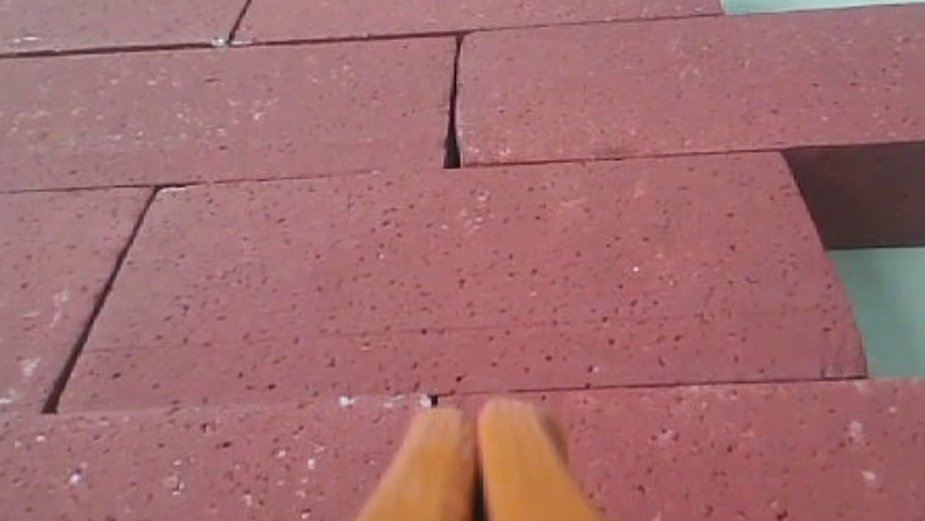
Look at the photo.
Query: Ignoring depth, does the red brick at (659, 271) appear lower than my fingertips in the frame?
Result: No.
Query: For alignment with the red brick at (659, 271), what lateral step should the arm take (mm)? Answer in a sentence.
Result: The off-center distance of the red brick at (659, 271) from the gripper centerline is 59mm right.
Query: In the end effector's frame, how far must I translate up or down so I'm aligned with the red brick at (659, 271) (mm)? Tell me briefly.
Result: Move 63mm down.
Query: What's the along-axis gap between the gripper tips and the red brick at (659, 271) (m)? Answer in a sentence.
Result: Measured along the approach axis, the fingertips are short of the red brick at (659, 271) by 0.201m.
